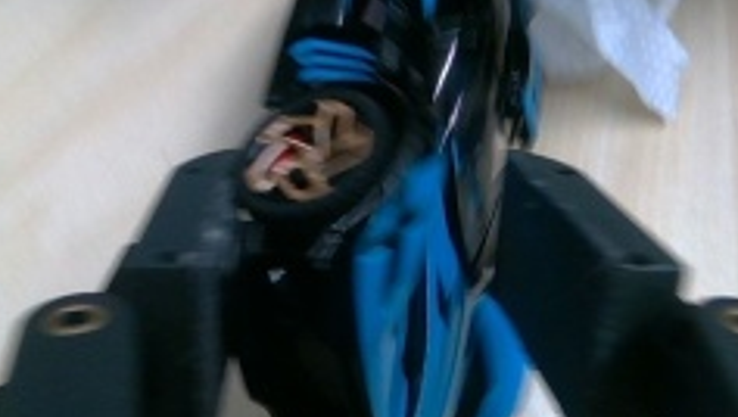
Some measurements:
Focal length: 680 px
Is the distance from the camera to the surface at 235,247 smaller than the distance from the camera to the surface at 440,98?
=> Yes
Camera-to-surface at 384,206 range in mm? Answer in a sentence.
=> Its depth is about 85 mm.
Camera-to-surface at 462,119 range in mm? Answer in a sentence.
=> It's about 100 mm away.
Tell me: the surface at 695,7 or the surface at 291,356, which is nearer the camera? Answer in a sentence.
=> That would be the surface at 291,356.
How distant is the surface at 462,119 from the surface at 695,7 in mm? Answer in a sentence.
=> That's roughly 173 mm.
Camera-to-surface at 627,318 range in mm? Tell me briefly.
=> 73 mm from the camera.
